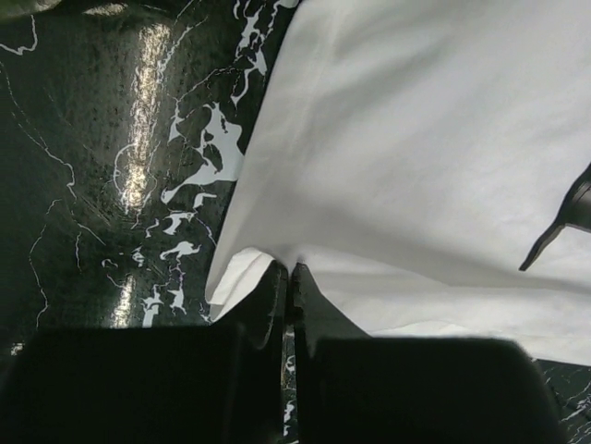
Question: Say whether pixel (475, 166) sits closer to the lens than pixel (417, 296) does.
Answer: yes

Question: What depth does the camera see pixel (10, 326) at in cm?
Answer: 21.7 cm

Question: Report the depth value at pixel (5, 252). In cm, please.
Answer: 18.9 cm

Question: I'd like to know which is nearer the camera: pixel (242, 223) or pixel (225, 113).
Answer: pixel (225, 113)

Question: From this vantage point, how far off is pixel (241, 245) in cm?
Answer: 20.5 cm

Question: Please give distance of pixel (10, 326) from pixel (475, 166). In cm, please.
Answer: 29.0 cm

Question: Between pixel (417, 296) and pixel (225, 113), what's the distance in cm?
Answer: 16.5 cm

